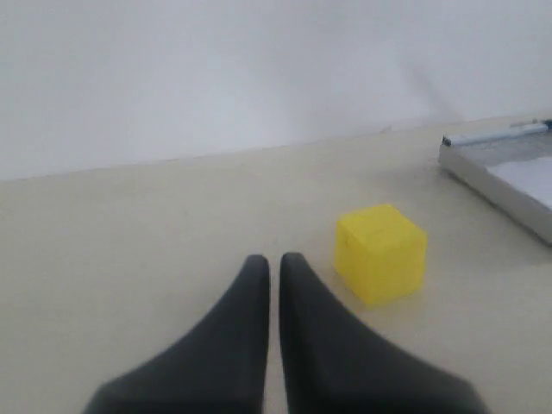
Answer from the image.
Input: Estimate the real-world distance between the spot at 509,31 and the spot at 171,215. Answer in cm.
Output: 61.7
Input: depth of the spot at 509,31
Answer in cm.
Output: 69.0
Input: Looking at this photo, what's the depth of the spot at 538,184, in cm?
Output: 49.5
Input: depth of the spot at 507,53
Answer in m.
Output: 0.710
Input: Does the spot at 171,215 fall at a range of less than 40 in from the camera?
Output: yes
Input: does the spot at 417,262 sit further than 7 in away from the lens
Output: yes
